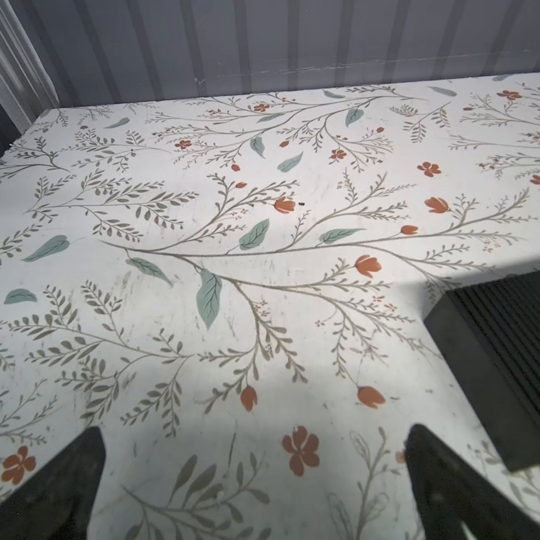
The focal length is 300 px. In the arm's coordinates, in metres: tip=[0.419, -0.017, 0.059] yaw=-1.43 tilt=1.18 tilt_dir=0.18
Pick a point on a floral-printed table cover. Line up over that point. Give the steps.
Floral-printed table cover: pixel (189, 271)
Spot straight below the gripper: (262, 474)
Error right in the image ~ -0.044 m
Error up in the image ~ 0.106 m
Image right, in the arm's axes = (cos(yaw), sin(yaw)) = (cos(-1.43), sin(-1.43)) = (0.140, -0.990)
Image up, in the arm's axes = (-sin(yaw), cos(yaw)) = (0.990, 0.140)
Move = error right * image right + error up * image up = -0.044 * (0.140, -0.990) + 0.106 * (0.990, 0.140) = (0.099, 0.058) m
Target = tip + move = (0.419, -0.017) + (0.099, 0.058) = (0.518, 0.041) m
Length of the move = sqrt(0.099**2 + 0.058**2) = 0.115 m
Lined up already (within 0.02 m)? 0.115 >= 0.02, so no
